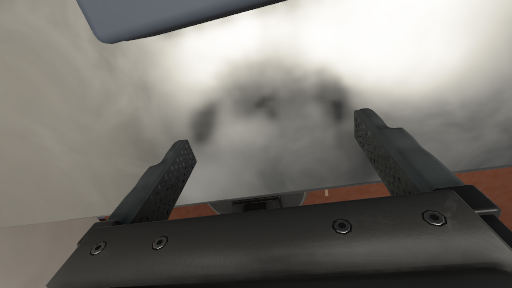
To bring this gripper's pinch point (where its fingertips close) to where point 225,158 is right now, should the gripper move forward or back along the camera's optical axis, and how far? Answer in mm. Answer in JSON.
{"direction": "forward", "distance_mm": 34}

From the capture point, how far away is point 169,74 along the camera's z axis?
0.154 m

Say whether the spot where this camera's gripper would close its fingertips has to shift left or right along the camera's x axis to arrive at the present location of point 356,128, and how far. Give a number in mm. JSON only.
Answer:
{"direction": "right", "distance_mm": 54}

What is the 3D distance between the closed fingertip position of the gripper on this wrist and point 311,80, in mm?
48

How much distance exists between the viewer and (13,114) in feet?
0.589

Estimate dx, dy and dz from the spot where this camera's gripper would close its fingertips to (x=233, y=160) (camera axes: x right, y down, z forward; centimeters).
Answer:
(-2.7, 1.8, 3.4)

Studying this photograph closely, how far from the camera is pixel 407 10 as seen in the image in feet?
0.415

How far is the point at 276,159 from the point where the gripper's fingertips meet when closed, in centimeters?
3.6

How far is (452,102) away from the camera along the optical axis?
15.0cm

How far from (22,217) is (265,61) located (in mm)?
310

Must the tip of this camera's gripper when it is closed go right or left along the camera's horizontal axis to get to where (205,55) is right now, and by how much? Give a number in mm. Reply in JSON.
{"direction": "left", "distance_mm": 41}

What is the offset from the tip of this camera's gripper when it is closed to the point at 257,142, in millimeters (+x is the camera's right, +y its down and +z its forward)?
(-7, 3, 24)

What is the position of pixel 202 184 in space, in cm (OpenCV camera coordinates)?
(-4.8, 3.7, 20.2)

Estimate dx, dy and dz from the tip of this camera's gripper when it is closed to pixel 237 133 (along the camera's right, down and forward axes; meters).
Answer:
(-0.023, -0.004, 0.021)

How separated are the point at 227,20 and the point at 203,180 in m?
0.129

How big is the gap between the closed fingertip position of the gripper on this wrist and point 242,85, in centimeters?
4.1

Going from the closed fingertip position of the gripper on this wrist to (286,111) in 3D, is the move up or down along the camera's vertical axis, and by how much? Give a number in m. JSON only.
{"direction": "up", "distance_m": 0.020}

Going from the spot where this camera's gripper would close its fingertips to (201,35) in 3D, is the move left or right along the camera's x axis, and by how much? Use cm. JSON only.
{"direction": "left", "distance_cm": 4.3}

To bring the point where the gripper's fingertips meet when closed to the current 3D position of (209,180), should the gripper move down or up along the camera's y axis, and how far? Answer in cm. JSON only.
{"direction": "down", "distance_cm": 3.7}

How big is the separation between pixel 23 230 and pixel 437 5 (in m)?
1.720
